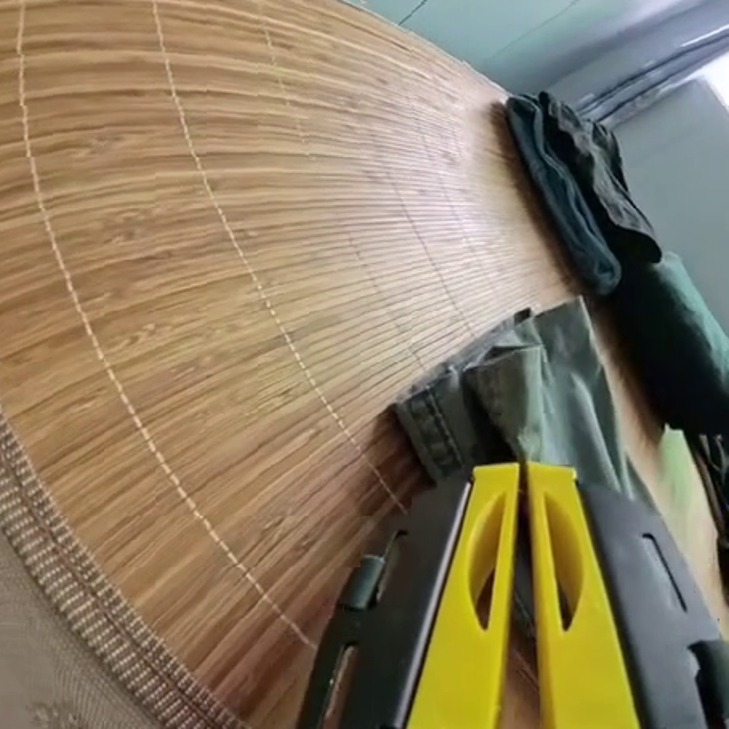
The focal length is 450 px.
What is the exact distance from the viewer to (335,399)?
213mm

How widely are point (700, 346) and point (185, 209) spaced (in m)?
0.668

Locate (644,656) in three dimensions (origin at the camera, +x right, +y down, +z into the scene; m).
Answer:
(0.043, 0.046, 0.052)

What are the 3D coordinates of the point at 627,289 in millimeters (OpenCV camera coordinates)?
(375, -129, 600)

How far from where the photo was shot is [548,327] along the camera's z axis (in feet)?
1.144

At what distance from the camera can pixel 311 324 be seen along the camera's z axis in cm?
22.4

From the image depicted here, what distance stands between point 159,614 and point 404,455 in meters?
0.136

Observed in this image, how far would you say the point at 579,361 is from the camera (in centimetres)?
34.8

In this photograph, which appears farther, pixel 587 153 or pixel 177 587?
pixel 587 153

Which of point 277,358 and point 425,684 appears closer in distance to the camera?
point 425,684

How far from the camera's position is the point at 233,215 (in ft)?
0.711

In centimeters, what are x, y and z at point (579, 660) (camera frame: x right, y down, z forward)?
(3.2, 4.7, 5.6)

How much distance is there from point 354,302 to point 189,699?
0.197m

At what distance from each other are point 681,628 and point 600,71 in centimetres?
268.9

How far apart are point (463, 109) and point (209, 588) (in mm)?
525

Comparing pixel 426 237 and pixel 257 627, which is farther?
pixel 426 237

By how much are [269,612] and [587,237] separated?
0.607 meters

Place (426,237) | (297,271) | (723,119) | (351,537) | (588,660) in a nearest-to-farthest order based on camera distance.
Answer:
(588,660), (351,537), (297,271), (426,237), (723,119)

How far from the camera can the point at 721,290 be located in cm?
193.2

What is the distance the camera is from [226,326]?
0.191 metres

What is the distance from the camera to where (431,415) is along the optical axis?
8.67 inches

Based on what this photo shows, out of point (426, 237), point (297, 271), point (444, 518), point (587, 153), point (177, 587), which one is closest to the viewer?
point (444, 518)

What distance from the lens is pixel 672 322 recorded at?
0.566m
